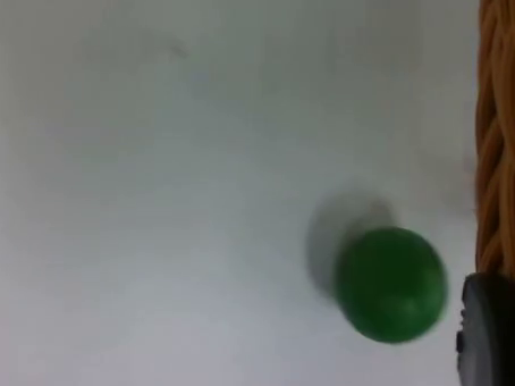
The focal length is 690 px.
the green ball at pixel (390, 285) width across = 4.1 cm
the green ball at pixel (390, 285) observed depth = 25.2 cm
